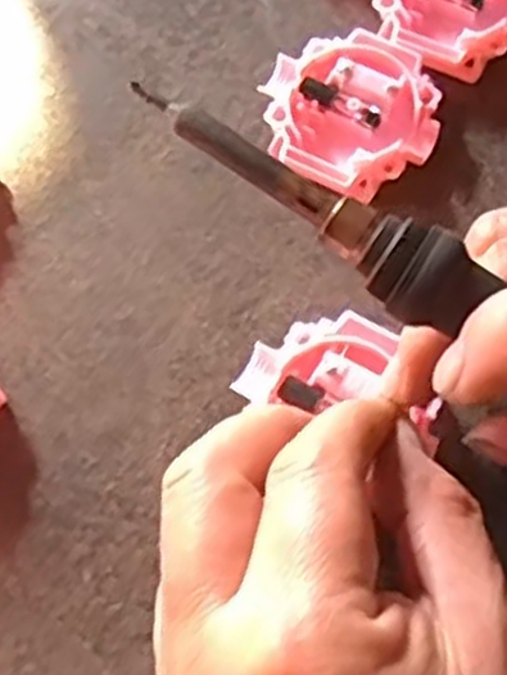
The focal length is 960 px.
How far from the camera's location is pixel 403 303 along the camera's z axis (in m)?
0.214

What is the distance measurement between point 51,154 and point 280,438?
130 mm

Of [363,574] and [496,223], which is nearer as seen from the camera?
[363,574]

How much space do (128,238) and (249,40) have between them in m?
0.079

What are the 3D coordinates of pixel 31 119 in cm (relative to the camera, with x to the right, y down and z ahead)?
(-7.2, -7.1, 31.3)

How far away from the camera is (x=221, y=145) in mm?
220

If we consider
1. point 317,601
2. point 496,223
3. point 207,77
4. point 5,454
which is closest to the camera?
point 317,601

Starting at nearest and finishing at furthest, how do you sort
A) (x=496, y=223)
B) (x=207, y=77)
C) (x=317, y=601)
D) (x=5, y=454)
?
1. (x=317, y=601)
2. (x=496, y=223)
3. (x=5, y=454)
4. (x=207, y=77)

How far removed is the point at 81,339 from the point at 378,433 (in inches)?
4.00

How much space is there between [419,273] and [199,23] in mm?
152

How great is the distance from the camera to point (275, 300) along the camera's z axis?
28.8cm

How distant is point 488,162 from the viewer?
0.292 meters

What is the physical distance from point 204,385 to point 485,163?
4.32 inches

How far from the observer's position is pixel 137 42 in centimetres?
31.8

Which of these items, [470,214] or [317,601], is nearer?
[317,601]

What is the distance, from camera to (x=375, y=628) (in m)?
0.195

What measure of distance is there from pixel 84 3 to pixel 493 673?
24.3 cm

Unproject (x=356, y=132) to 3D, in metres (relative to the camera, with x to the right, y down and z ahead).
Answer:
(0.032, -0.063, 0.289)

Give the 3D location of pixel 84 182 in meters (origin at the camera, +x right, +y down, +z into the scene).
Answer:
(-0.053, -0.049, 0.305)

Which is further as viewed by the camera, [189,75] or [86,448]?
[189,75]

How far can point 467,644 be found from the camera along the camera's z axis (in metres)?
0.207

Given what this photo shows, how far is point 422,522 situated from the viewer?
0.227 meters

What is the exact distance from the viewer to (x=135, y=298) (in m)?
0.293
